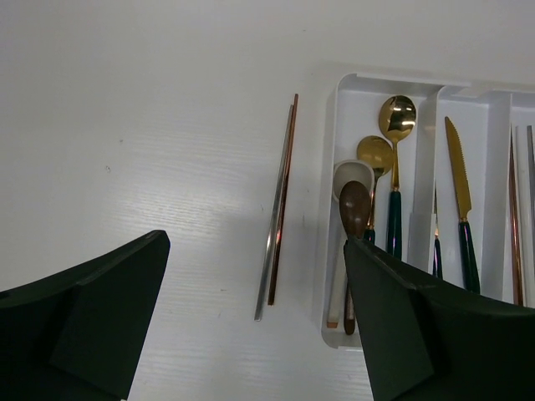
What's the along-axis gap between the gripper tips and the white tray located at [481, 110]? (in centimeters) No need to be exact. Approximately 23 cm.
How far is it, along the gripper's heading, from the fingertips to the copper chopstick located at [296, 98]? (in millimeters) Approximately 233 mm.
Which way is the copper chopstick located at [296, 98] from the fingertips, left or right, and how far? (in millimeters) Right: 35 mm.
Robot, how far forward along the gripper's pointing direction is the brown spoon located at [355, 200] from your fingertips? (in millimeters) Approximately 125 mm.
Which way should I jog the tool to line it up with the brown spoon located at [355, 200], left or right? Right.
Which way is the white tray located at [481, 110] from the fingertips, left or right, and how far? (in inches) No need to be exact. Right: 10 in.
